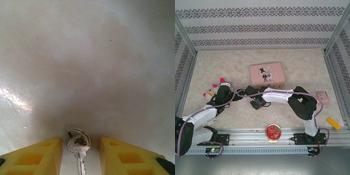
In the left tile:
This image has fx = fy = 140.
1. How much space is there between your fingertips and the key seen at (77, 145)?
Approximately 0.1 inches.
